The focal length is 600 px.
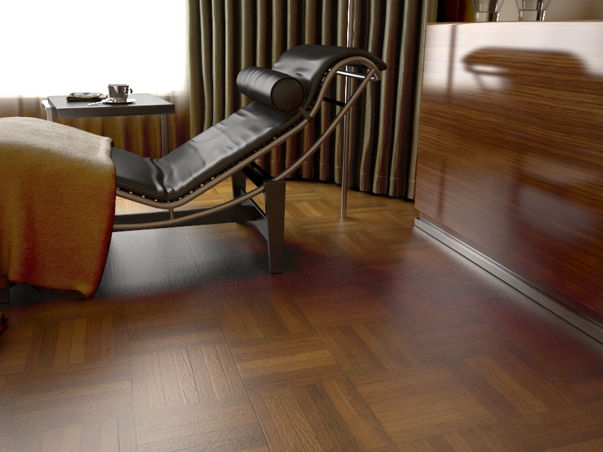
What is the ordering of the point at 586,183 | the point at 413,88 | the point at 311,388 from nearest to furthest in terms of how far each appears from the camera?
1. the point at 311,388
2. the point at 586,183
3. the point at 413,88

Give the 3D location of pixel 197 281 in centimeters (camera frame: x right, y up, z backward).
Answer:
(-36, -19, -210)

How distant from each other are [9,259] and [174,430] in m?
0.86

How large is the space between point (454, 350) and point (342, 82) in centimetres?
187

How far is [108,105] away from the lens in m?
2.57

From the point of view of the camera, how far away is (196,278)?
83.6 inches

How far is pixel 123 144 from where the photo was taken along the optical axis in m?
3.64

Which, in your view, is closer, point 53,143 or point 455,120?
point 53,143

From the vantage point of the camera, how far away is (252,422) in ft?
4.52

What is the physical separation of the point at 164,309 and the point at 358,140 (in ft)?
5.57

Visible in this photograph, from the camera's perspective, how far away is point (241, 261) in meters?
2.28

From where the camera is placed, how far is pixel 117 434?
1.33 meters

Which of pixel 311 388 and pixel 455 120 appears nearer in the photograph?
pixel 311 388

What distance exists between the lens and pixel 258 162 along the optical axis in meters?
3.47

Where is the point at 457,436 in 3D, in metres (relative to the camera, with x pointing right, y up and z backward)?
(0.34, -0.45, -1.35)

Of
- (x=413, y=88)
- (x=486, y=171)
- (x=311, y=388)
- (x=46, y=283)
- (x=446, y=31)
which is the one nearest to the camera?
(x=311, y=388)

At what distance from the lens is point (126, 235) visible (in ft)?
8.33

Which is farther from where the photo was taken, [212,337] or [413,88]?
[413,88]

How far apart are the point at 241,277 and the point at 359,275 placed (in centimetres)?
42

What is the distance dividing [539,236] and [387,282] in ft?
1.73

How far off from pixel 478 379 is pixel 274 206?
890mm

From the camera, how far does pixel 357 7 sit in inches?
118

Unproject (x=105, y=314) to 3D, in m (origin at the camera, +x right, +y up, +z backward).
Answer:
(-0.60, -0.27, -1.85)
